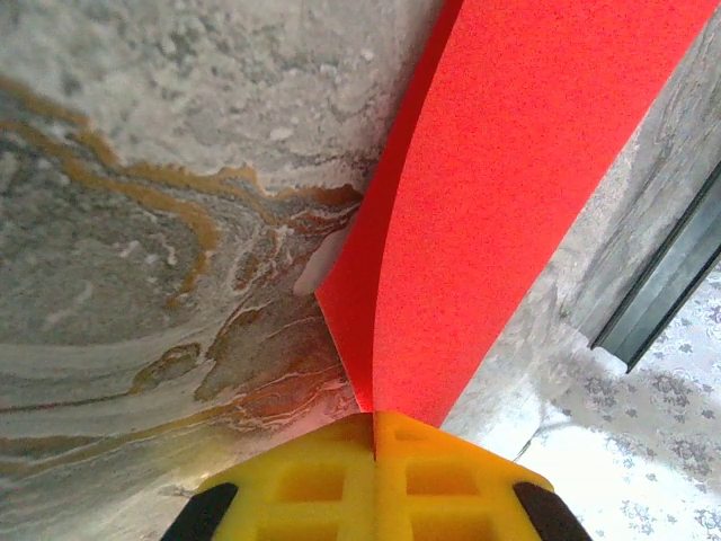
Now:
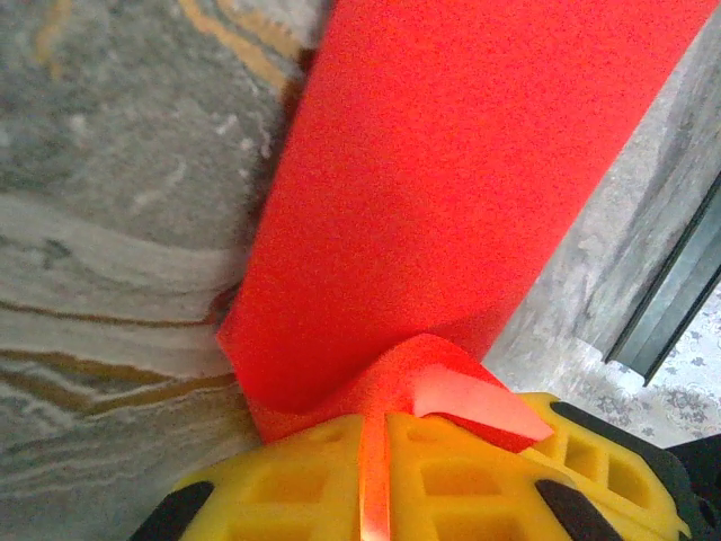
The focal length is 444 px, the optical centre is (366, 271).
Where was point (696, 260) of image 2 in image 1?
[686, 254]
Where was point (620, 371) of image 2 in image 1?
[606, 356]
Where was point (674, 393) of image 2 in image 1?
[659, 378]
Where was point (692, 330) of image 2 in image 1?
[682, 317]
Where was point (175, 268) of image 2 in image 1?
[92, 363]
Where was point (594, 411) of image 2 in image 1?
[581, 391]
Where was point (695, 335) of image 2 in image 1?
[685, 322]
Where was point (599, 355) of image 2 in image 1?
[585, 341]
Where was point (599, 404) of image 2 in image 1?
[587, 384]
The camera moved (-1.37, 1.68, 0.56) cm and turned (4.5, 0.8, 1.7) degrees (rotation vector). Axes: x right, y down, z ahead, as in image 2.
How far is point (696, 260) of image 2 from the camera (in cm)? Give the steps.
In image 1: (686, 254)
Lens distortion: small
Corrected for the turn = (686, 254) rotated by (-4.5, -0.8, -1.7) degrees = (676, 280)
Shift in x = 676 − 696 = -20 px
Pixels from centre = 676 − 366 = 310 px
Depth = (focal length × move right − pixels from centre × move ahead) / shift = (444 × (-1.37) − 310 × 0.56) / (-20) = (-608.28 − 173.6) / (-20) = -781.88 / (-20) = 39.1 cm
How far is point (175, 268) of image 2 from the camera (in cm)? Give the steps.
In image 1: (92, 363)
Lens distortion: small
Corrected for the turn = (92, 363) rotated by (-4.5, -0.8, -1.7) degrees = (81, 410)
Shift in y = 410 − 268 = 142 px
Pixels from centre = 410 − 271 = 139 px
Depth = (focal length × move down − pixels from centre × move ahead) / shift = (444 × 1.68 − 139 × 0.56) / 142 = (745.92 − 77.84) / 142 = 668.08 / 142 = 4.7 cm
